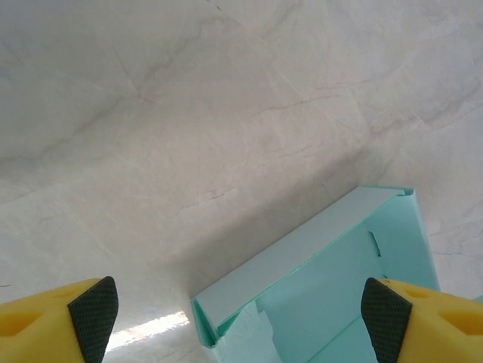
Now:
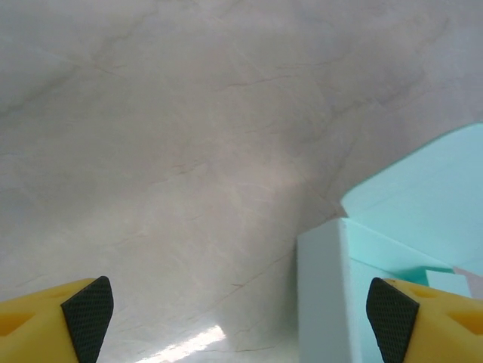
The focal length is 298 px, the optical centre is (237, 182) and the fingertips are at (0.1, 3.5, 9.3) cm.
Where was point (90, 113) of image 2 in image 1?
[131, 142]
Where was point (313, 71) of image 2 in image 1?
[355, 90]
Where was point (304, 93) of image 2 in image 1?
[343, 114]
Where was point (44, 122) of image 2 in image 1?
[89, 152]
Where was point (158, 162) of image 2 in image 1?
[192, 187]
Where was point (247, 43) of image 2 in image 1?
[288, 63]
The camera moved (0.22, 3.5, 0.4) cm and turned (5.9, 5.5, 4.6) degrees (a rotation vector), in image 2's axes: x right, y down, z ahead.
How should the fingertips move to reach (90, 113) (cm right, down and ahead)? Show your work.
Match in image 1: (131, 142)
Lens distortion: small
With the camera's turn undone = (131, 142) rotated by (-5.9, -5.5, -4.6) degrees = (97, 182)
Disparity in y = 182 - 113 = 69 px
Pixels from centre = 182 - 182 = 0 px
Depth = (focal length * move down - pixels from centre * move ahead) / disparity = (298 * 3.5 - 0 * 0.4) / 69 = (1043 - 0) / 69 = 1043 / 69 = 15.1 cm
Right of the camera = (x - centre x) * depth / focal length = (90 - 237) * 15.1 / 298 = -7.4 cm
Down from the camera = (y - centre y) * depth / focal length = (113 - 182) * 15.1 / 298 = -3.5 cm
From the fingertips = (right, down, depth) - fingertips = (-7.4, -3.5, 15.1) - (0.1, 3.5, 9.3) = (-7.5, -7.0, 5.8) cm
If I closed now, would that point be between the fingertips? no
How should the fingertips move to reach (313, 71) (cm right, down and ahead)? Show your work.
Match in image 1: (355, 90)
Lens distortion: small
With the camera's turn undone = (355, 90) rotated by (-5.9, -5.5, -4.6) degrees = (314, 118)
Disparity in y = 118 - 71 = 47 px
Pixels from centre = 118 - 182 = -64 px
Depth = (focal length * move down - pixels from centre * move ahead) / disparity = (298 * 3.5 - (-64) * 0.4) / 47 = (1043 - (-25.6)) / 47 = 1068.6 / 47 = 22.7 cm
Right of the camera = (x - centre x) * depth / focal length = (313 - 237) * 22.7 / 298 = 5.8 cm
Down from the camera = (y - centre y) * depth / focal length = (71 - 182) * 22.7 / 298 = -8.5 cm
From the fingertips = (right, down, depth) - fingertips = (5.8, -8.5, 22.7) - (0.1, 3.5, 9.3) = (5.7, -12.0, 13.4) cm
If I closed now, would that point be between the fingertips? no
